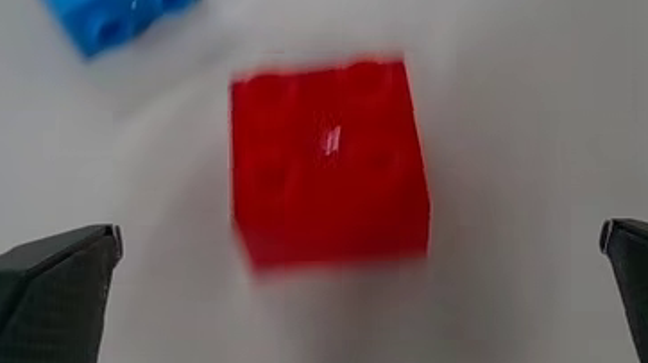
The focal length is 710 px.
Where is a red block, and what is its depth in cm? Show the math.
Position in the image: (330, 160)
Opposite edges: (317, 68), (336, 265)
Apparent size = √((336 - 317)² + (265 - 68)²) = 198 px
Actual size ≈ 3.6 cm
Distance from the camera = focal length · actual size / apparent size = 710 · 3.6 / 198 = 12.9 cm
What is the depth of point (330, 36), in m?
0.17
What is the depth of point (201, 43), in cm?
17.0
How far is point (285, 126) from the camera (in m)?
0.12
